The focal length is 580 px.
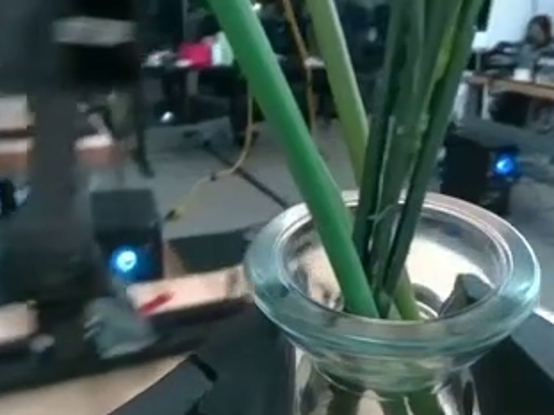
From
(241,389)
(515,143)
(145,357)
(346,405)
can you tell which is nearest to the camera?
(241,389)

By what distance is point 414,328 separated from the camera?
83 mm

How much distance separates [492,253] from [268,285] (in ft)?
0.13

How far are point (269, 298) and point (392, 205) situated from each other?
23mm

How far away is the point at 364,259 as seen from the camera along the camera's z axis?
8.9 centimetres

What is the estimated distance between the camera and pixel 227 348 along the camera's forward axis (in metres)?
0.08

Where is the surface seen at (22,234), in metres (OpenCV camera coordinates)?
(-0.239, 0.026, 0.576)

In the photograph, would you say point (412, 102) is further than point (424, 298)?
No

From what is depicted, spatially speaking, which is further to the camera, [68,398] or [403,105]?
[68,398]

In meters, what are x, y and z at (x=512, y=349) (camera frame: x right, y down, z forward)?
(0.033, 0.020, 0.077)

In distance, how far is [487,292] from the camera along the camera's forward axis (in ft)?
0.28

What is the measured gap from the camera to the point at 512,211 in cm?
373.2

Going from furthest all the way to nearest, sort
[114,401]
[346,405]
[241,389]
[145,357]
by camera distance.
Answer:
[145,357]
[114,401]
[346,405]
[241,389]

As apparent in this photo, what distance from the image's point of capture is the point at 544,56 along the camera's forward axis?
145.03 inches

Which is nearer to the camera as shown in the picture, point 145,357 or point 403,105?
point 403,105

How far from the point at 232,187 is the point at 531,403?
3993 mm

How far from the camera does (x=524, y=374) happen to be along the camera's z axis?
0.238ft

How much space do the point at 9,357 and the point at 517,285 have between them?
2.027 ft

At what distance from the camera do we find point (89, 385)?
0.59m

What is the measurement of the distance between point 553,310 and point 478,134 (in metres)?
1.49

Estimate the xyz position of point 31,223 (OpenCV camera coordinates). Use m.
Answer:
(-0.230, 0.015, 0.574)

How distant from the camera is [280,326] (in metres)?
0.08
